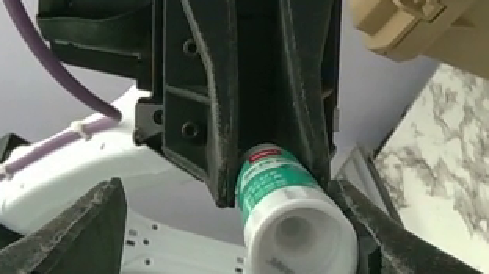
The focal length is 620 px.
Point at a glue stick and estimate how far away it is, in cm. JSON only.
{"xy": [300, 237], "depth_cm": 11.4}
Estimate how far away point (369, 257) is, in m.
0.096
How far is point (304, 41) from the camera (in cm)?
19.0
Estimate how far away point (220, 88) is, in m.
0.179
